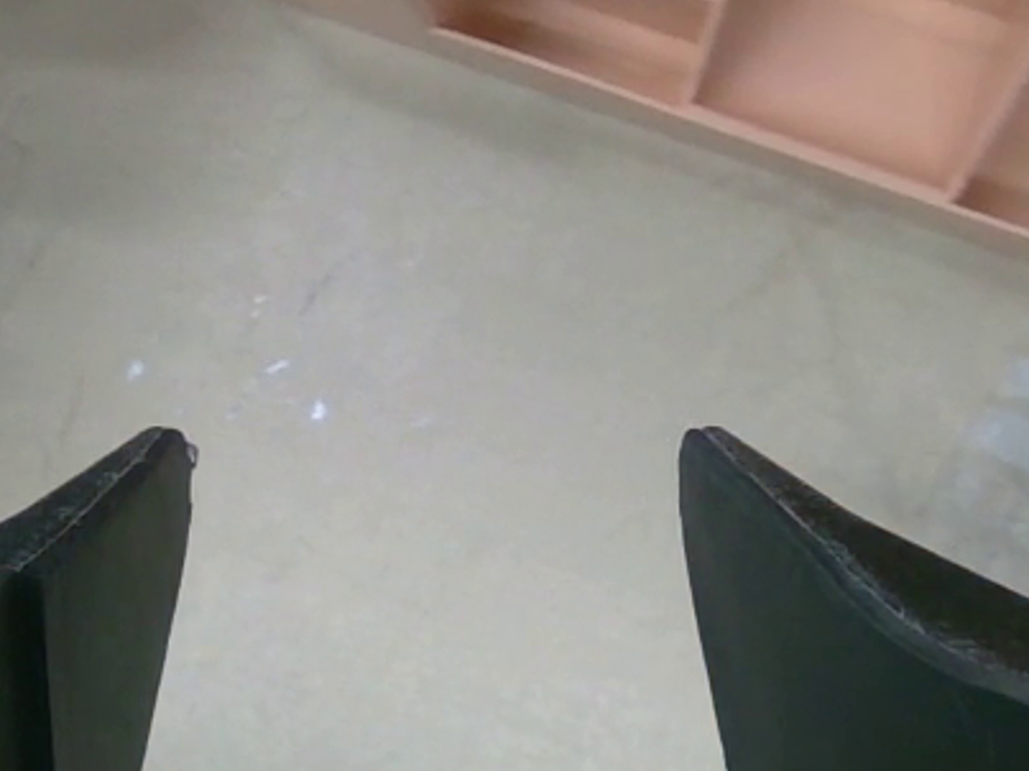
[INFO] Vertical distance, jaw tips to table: 0.229 m
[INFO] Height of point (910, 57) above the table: 0.027 m
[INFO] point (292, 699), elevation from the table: 0.000 m
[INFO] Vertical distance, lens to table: 0.376 m
